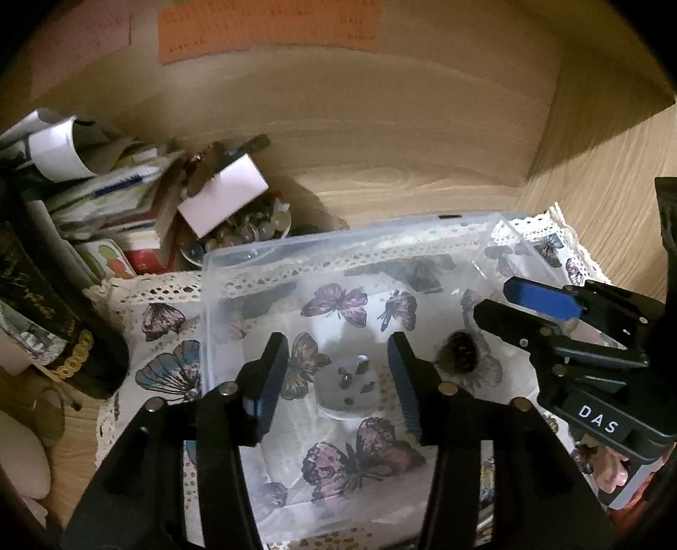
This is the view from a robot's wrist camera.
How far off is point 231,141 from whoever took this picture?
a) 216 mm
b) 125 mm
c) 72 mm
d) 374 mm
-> a
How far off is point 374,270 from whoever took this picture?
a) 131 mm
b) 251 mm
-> b
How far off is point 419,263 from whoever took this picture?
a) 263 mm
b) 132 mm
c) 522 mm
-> a
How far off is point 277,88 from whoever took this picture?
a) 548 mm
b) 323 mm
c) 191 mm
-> c
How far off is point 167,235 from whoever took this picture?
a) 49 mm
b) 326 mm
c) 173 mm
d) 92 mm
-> c
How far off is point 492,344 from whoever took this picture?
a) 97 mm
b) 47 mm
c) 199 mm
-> c
